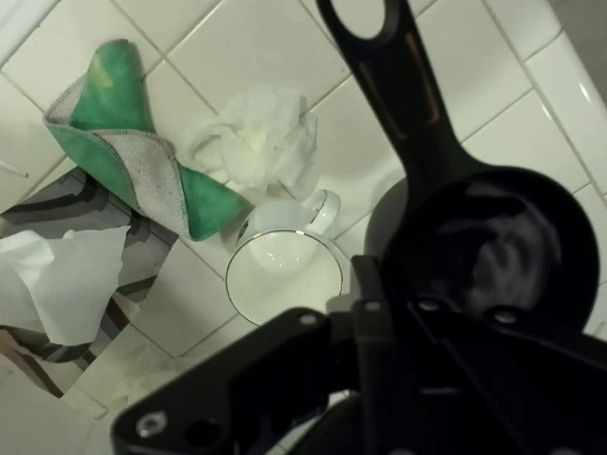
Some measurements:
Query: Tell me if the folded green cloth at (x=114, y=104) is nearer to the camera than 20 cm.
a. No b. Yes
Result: a. No
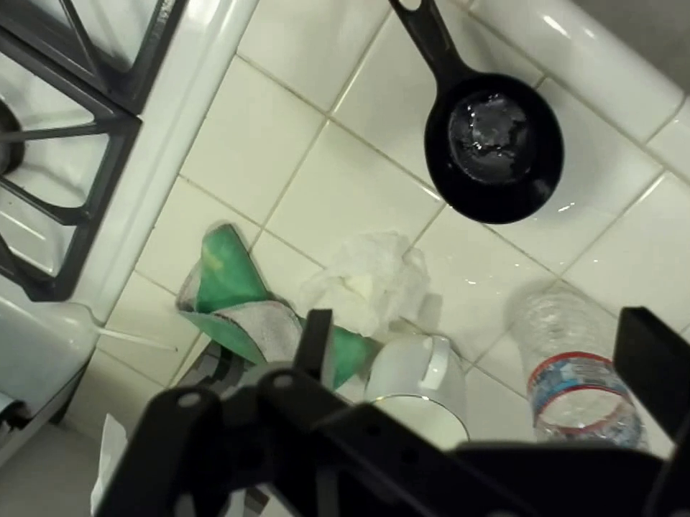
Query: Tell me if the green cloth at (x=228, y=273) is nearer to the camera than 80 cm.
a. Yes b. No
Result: a. Yes
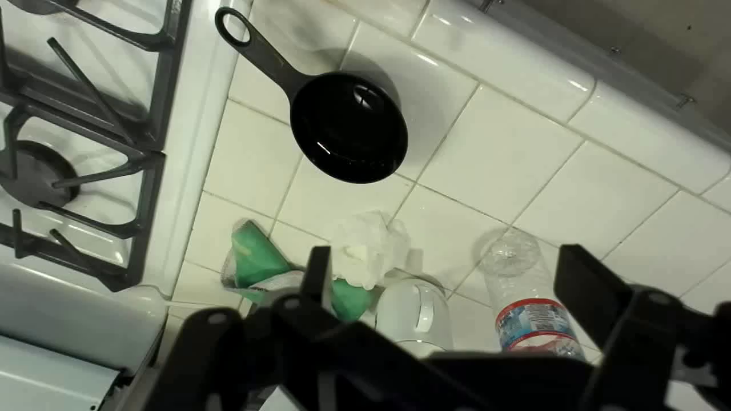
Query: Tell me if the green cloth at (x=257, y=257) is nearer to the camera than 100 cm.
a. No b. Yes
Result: b. Yes
